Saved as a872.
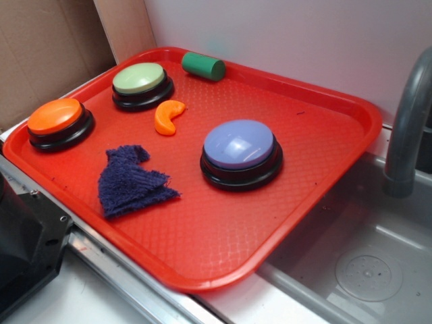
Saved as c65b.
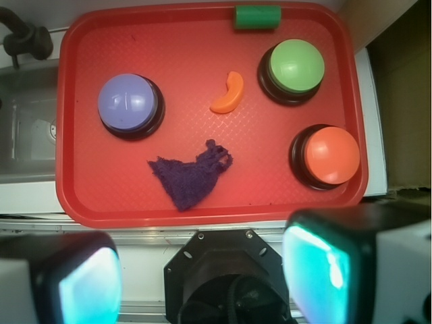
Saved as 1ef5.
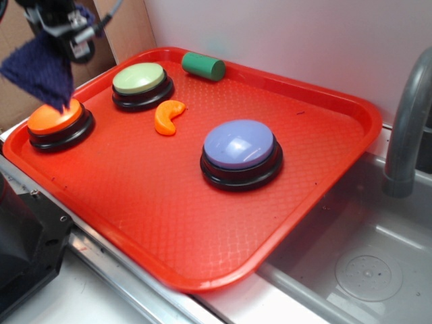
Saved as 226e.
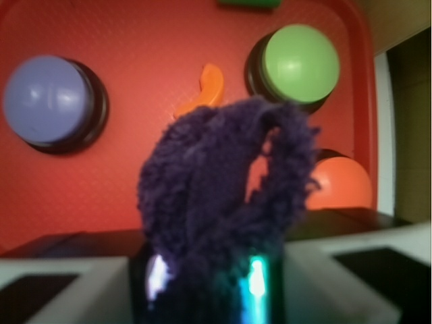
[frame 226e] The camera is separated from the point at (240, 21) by 0.214 metres.
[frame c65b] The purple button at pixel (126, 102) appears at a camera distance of 0.268 metres.
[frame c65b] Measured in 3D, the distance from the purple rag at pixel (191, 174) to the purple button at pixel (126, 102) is 0.118 metres.
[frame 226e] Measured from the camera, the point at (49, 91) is 0.166 metres away.
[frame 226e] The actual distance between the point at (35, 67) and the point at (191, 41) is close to 0.136 metres.
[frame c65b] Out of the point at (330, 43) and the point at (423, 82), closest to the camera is the point at (423, 82).
